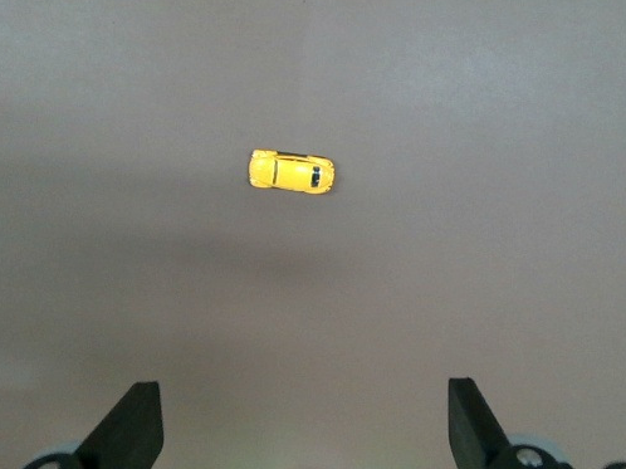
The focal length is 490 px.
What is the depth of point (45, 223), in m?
0.67
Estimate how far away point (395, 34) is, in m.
0.59
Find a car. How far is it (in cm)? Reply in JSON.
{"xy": [292, 172], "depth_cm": 57.8}
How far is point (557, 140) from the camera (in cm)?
59.3
